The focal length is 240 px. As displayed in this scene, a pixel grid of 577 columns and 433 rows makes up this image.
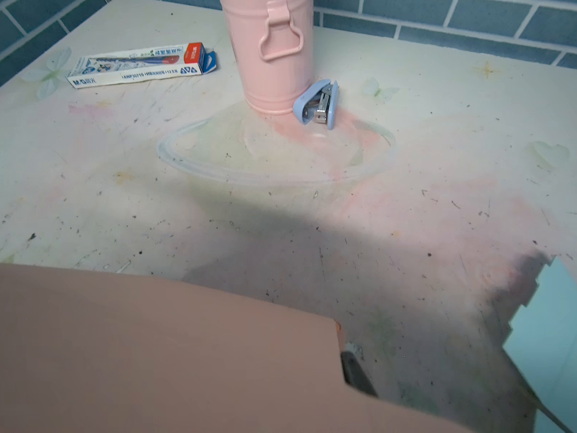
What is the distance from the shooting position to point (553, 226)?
0.22 meters

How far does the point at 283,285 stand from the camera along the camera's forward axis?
21.2 centimetres

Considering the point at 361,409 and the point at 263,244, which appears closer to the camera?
the point at 361,409

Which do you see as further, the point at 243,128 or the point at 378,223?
the point at 243,128

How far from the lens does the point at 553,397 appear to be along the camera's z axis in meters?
0.15

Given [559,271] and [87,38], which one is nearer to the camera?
[559,271]

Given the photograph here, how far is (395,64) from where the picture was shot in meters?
0.34

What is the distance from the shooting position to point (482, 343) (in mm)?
178

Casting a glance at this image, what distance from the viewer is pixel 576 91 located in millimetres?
292

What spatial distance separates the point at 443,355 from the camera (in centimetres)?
17.6

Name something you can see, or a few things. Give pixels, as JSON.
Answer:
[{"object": "lid", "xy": [134, 337]}]

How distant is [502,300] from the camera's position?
0.624 feet

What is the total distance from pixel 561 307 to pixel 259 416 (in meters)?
0.24

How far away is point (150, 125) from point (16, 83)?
0.825 feet

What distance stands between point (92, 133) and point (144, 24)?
24.1 centimetres

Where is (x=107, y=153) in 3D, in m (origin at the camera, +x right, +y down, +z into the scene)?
(-0.217, -0.070, 0.307)

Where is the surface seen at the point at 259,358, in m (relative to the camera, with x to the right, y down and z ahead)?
(-0.009, 0.043, 0.079)

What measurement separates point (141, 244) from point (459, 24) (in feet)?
1.61
